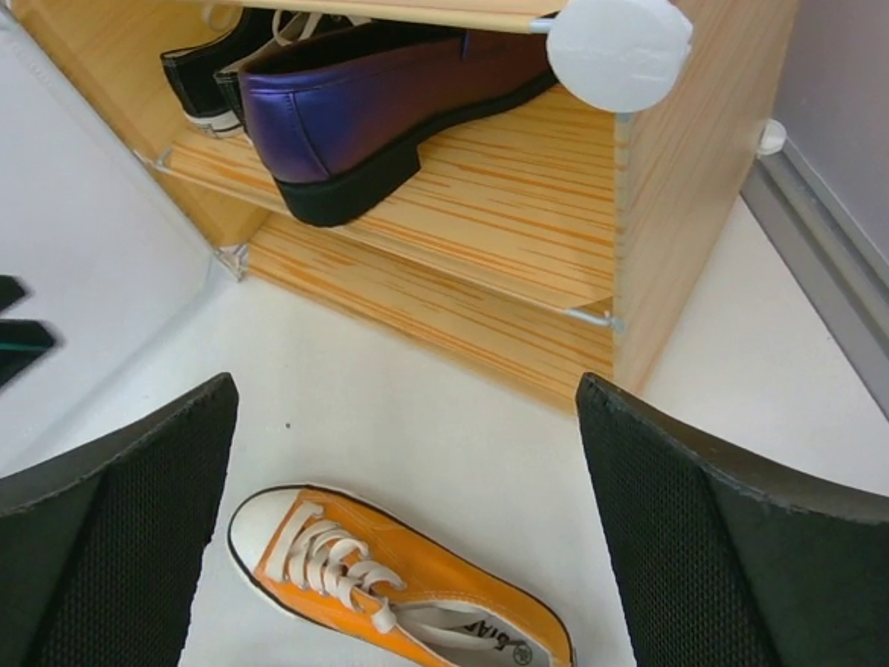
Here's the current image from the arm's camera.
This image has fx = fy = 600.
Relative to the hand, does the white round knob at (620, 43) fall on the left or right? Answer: Going by the photo, right.
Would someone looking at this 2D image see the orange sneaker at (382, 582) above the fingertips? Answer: No.
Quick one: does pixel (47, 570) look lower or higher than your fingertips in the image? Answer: Pixel (47, 570) is lower in the image.
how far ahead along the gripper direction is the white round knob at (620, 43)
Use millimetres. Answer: Close to 65 mm.
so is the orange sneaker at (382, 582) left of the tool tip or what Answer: yes
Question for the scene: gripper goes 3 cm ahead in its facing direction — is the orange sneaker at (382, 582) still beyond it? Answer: no
